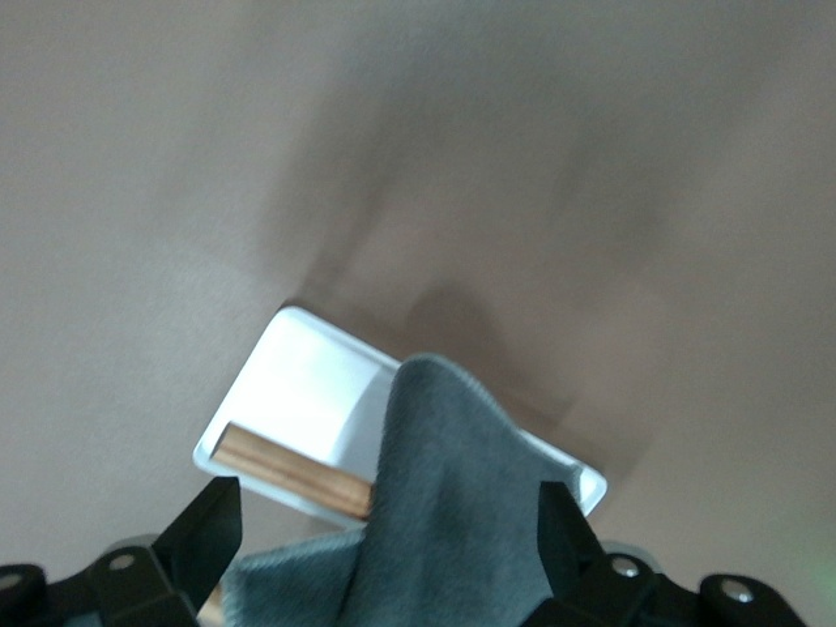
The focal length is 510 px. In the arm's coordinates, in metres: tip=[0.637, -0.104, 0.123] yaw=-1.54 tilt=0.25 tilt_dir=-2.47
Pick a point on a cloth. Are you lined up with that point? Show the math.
Cloth: at (436, 497)
Spot straight below the gripper: (380, 446)
Error right in the image: about 0.020 m
Error up in the image: about -0.017 m
Image right, in the arm's axes = (cos(yaw), sin(yaw)) = (cos(-1.54), sin(-1.54)) = (0.031, -1.000)
Image up, in the arm's axes = (-sin(yaw), cos(yaw)) = (1.000, 0.031)
Move = error right * image right + error up * image up = 0.020 * (0.031, -1.000) + (-0.017) * (1.000, 0.031) = (-0.016, -0.021) m
New position = tip + move = (0.637, -0.104) + (-0.016, -0.021) = (0.621, -0.125) m
Distance to move = sqrt((-0.016)^2 + (-0.021)^2) = 0.026 m
Lined up (within 0.02 m)? 0.026 >= 0.02, so no
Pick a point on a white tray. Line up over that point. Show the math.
White tray: at (308, 380)
Spot straight below the gripper: (380, 446)
Error right in the image: about -0.033 m
Error up in the image: about -0.003 m
Image right, in the arm's axes = (cos(yaw), sin(yaw)) = (cos(-1.54), sin(-1.54)) = (0.031, -1.000)
Image up, in the arm's axes = (-sin(yaw), cos(yaw)) = (1.000, 0.031)
Move = error right * image right + error up * image up = -0.033 * (0.031, -1.000) + (-0.003) * (1.000, 0.031) = (-0.004, 0.033) m
New position = tip + move = (0.637, -0.104) + (-0.004, 0.033) = (0.633, -0.071) m
Distance to move = sqrt((-0.004)^2 + 0.033^2) = 0.033 m
Lined up to begin with (within 0.02 m)? 0.033 >= 0.02, so no
